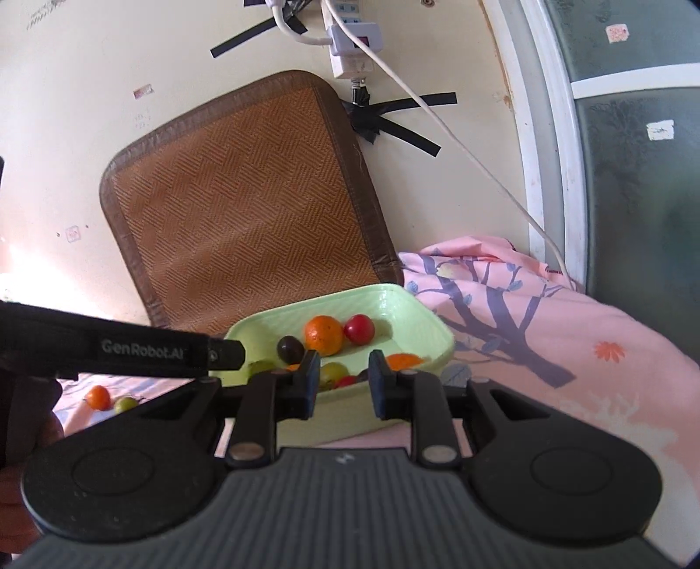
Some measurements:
Input: Say the depth of the spot at (x=244, y=293). (Unit: mm) Leave out the unit.
Output: 452
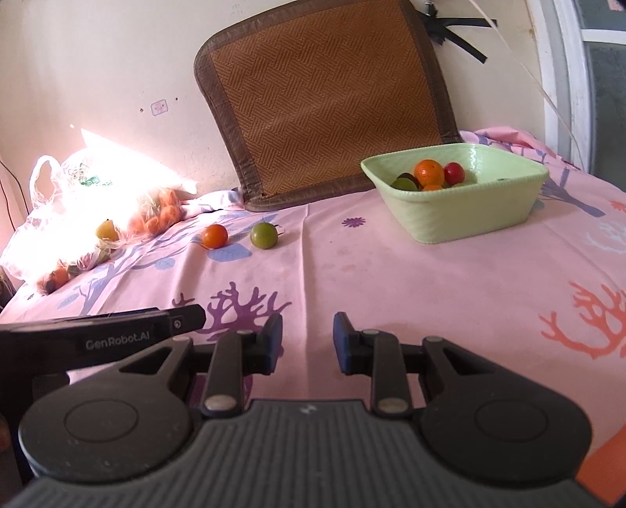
Input: Say the depth of the spot at (x=290, y=340). (Unit: mm) Leave out the unit.
Output: 183
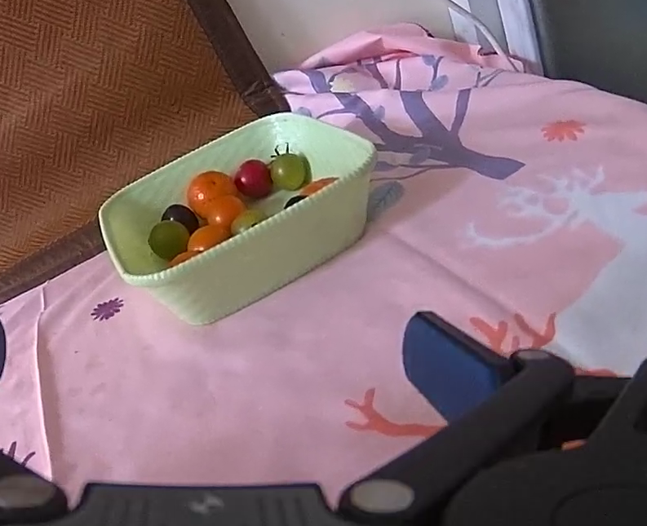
Input: Say the depth of the spot at (x=633, y=415). (Unit: mm) Leave out the unit.
Output: 75
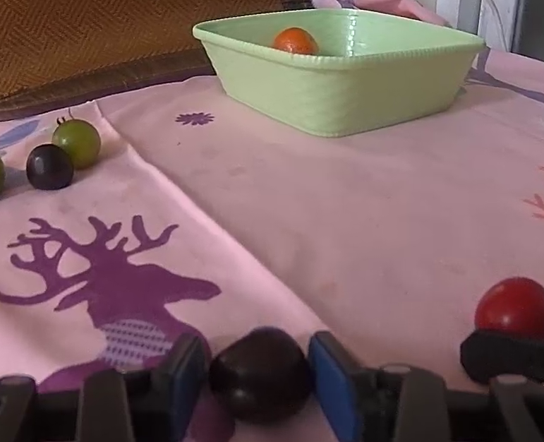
Input: Say the depth of the spot at (x=245, y=63). (Unit: mm) Leave out the unit.
Output: 334
